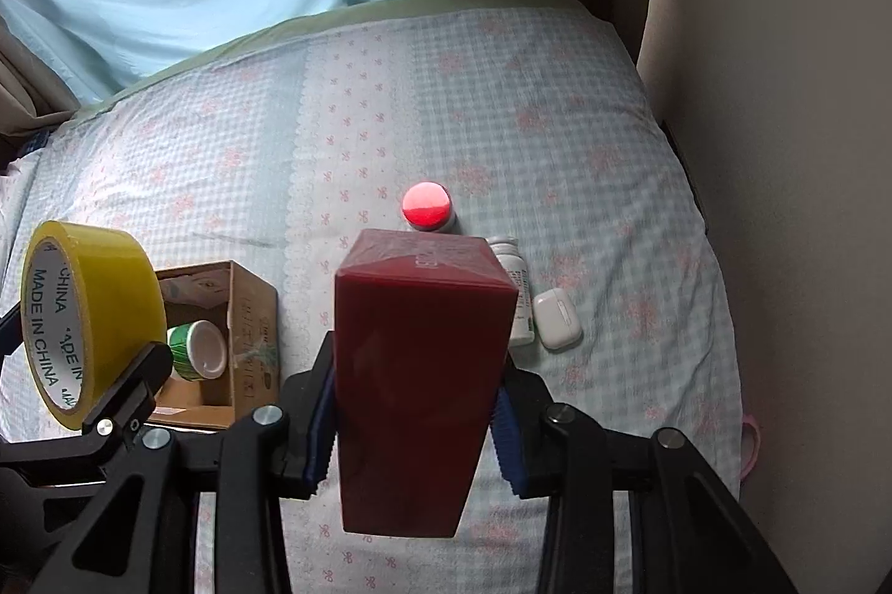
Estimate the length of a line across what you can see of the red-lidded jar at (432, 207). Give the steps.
Actual size ≈ 5.5 cm
Edge pixels: (401, 207), (452, 207)
Size in the image = 452 - 401 = 51 px
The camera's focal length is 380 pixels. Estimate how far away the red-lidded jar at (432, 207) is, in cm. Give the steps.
Distance from the camera = focal length * actual size / size in the image = 380 * 5.5 / 51 = 41.0 cm
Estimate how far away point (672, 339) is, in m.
0.329
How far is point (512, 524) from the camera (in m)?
0.289
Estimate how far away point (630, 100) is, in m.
0.461
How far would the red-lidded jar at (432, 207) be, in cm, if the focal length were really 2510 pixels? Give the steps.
Distance from the camera = focal length * actual size / size in the image = 2510 * 5.5 / 51 = 270.7 cm
